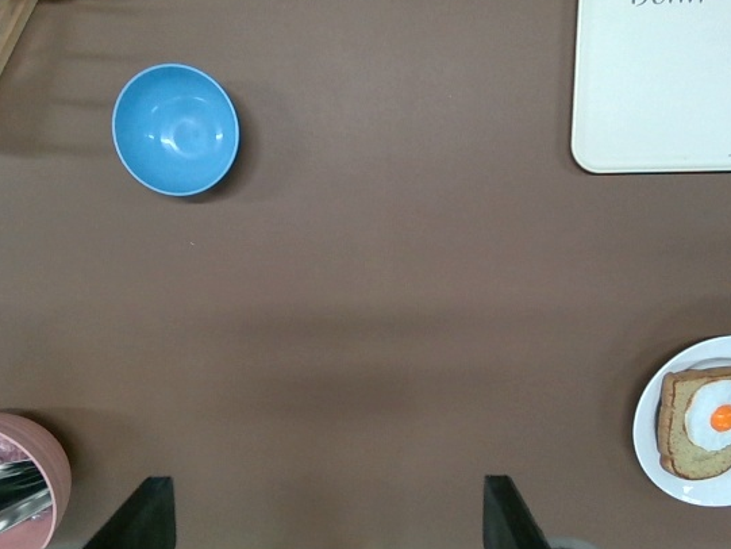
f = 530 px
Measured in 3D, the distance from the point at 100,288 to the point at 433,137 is 43.4 centimeters.
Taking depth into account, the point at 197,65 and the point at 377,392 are 43.5 centimeters apart.
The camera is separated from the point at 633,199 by 60.7 centimeters.
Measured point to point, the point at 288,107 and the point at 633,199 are 40.9 centimeters apart.
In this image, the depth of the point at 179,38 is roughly 58.1 centimeters.
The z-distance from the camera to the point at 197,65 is 58.6 centimeters.
